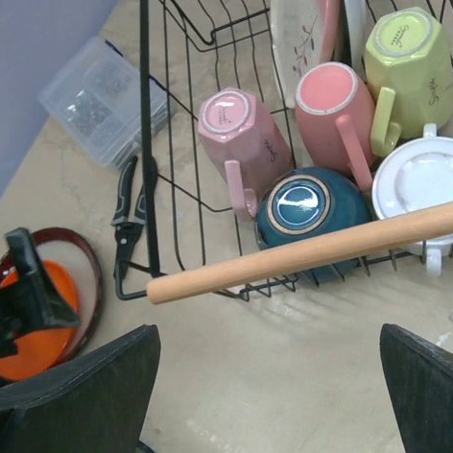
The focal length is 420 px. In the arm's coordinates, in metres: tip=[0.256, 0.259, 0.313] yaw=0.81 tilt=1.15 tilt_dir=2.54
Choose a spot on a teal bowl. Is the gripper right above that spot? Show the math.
Teal bowl: pixel (315, 204)
Going straight down, the gripper lands at: (370, 373)
Gap right in the picture ≈ -0.025 m
Gap up in the picture ≈ 0.142 m
Picture right, in the arm's axes = (cos(yaw), sin(yaw)) = (cos(0.81), sin(0.81)) = (0.689, 0.724)
Picture up, in the arm's axes = (-sin(yaw), cos(yaw)) = (-0.724, 0.689)
Move = gap right × picture right + gap up × picture up = -0.025 × (0.689, 0.724) + 0.142 × (-0.724, 0.689) = (-0.120, 0.080) m
Goal = tip + move = (0.256, 0.259) + (-0.120, 0.080) = (0.136, 0.339) m
Distance to move = √((-0.120)² + 0.080²) = 0.144 m
Lined up (within 0.02 m)? 0.144 ≥ 0.02, so no
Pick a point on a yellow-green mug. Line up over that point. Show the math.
Yellow-green mug: pixel (408, 58)
Going straight down, the gripper lands at: (370, 373)
Gap right in the picture ≈ 0.072 m
Gap up in the picture ≈ 0.243 m
Picture right, in the arm's axes = (cos(yaw), sin(yaw)) = (cos(0.81), sin(0.81)) = (0.689, 0.724)
Picture up, in the arm's axes = (-sin(yaw), cos(yaw)) = (-0.724, 0.689)
Move = gap right × picture right + gap up × picture up = 0.072 × (0.689, 0.724) + 0.243 × (-0.724, 0.689) = (-0.126, 0.220) m
Goal = tip + move = (0.256, 0.259) + (-0.126, 0.220) = (0.130, 0.479) m
Distance to move = √((-0.126)² + 0.220²) = 0.254 m
Already lined up (within 0.02 m)? 0.254 ≥ 0.02, so no
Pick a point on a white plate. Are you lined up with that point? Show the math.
White plate: pixel (295, 51)
Going straight down, the gripper lands at: (370, 373)
Gap right in the picture ≈ -0.045 m
Gap up in the picture ≈ 0.358 m
Picture right, in the arm's axes = (cos(yaw), sin(yaw)) = (cos(0.81), sin(0.81)) = (0.689, 0.724)
Picture up, in the arm's axes = (-sin(yaw), cos(yaw)) = (-0.724, 0.689)
Move = gap right × picture right + gap up × picture up = -0.045 × (0.689, 0.724) + 0.358 × (-0.724, 0.689) = (-0.290, 0.214) m
Goal = tip + move = (0.256, 0.259) + (-0.290, 0.214) = (-0.034, 0.473) m
Distance to move = √((-0.290)² + 0.214²) = 0.360 m
Lined up (within 0.02 m)? 0.360 ≥ 0.02, so no
